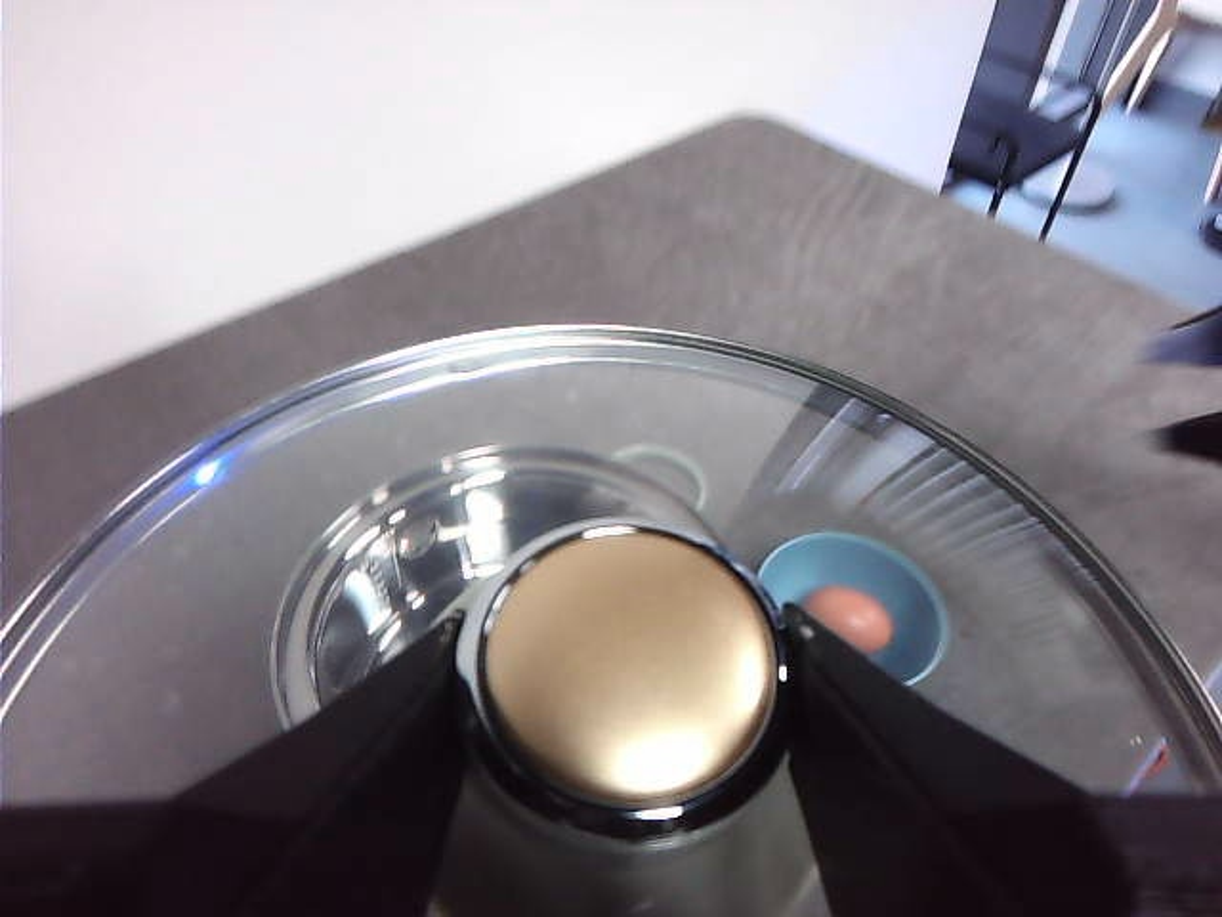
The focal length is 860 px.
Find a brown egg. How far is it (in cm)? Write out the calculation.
Position in the image: (848, 616)
Edges: (816, 590), (891, 640)
Size in pixels = √((891 - 816)² + (640 - 590)²) = 90 px
Real size ≈ 5.6 cm
Distance = focal length × real size / size in pixels = 860 × 5.6 / 90 = 53.5 cm
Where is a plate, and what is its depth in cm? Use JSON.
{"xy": [898, 593], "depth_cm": 57.4}
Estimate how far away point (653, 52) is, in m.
1.021
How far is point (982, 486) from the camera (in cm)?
21.1
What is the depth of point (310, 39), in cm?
73.3
